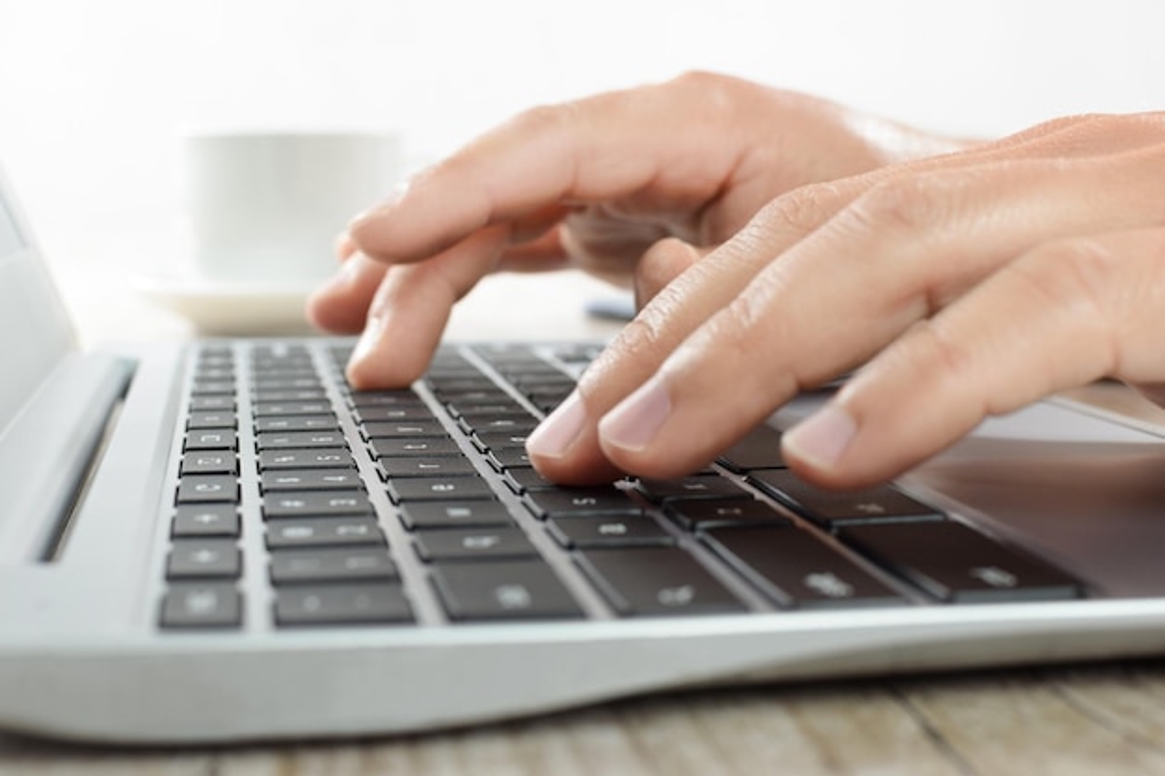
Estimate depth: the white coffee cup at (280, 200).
Roughly 73.8 centimeters.
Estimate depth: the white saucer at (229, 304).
Roughly 69.6 centimeters.
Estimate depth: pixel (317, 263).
Roughly 74.5 centimeters.
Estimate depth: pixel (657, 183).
Roughly 58.7 centimeters.
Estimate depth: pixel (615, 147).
Roughly 56.4 centimeters.
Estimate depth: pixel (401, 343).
Roughly 53.2 centimeters.
